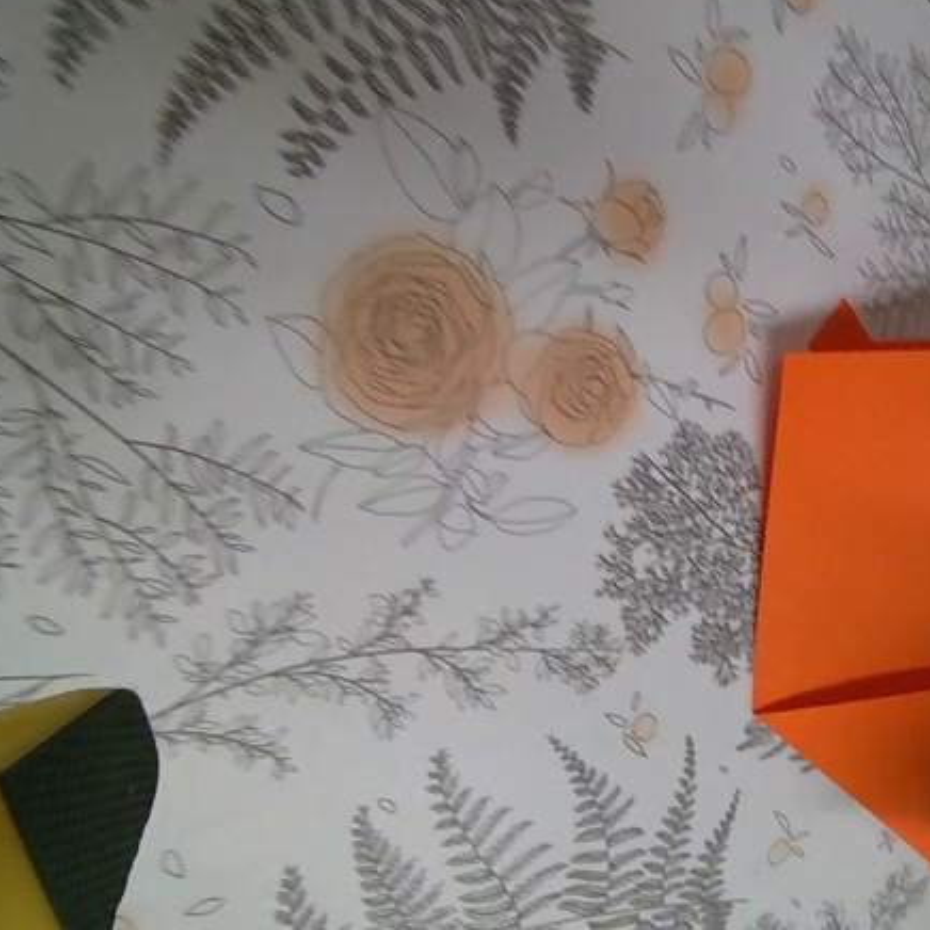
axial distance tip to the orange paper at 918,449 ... 5.2 in.
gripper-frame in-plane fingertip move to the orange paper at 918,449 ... Right 4.0 in, then down 1.3 in.
